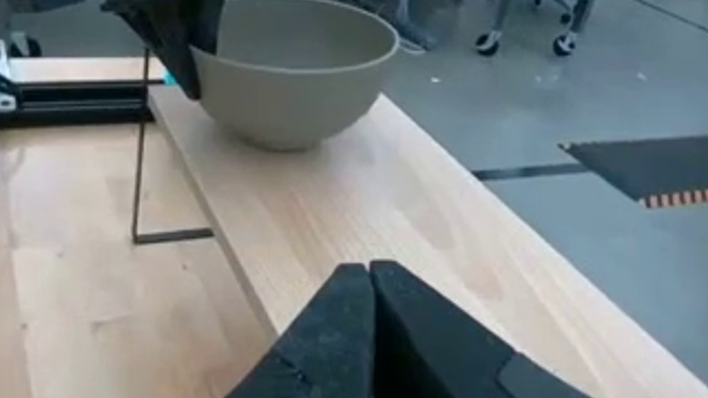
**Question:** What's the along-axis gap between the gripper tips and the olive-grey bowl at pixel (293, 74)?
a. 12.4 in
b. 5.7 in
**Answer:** a. 12.4 in

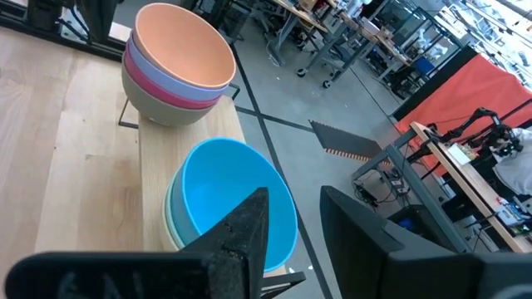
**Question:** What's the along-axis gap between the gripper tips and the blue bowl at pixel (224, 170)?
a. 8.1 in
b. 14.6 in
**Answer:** a. 8.1 in

